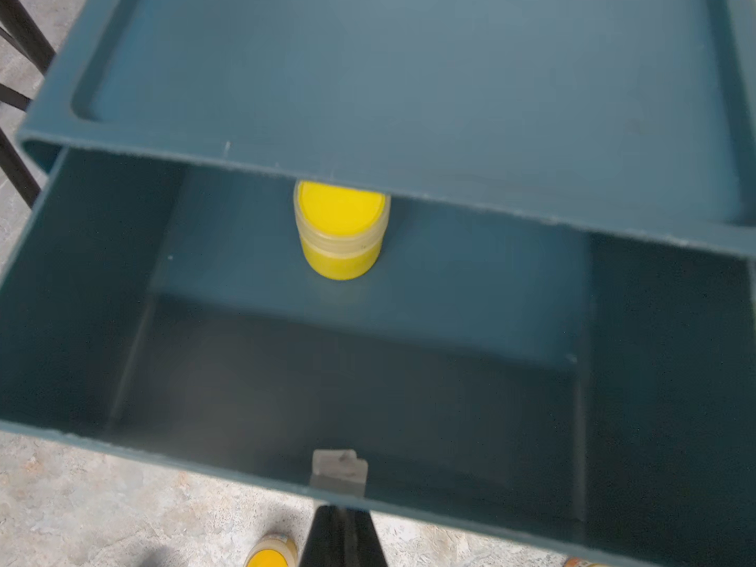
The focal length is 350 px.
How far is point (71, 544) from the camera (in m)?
0.261
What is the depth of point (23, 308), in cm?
10.4
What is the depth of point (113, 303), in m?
0.133
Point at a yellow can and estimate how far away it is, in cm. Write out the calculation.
Position in the image: (342, 229)
Edge pixels: (297, 226), (382, 240)
Size in pixels = sqrt((382 - 297)**2 + (240 - 226)**2) = 86 px
True size ~ 3.1 cm
Depth = focal length * true size / size in pixels = 350 * 3.1 / 86 = 12.6 cm
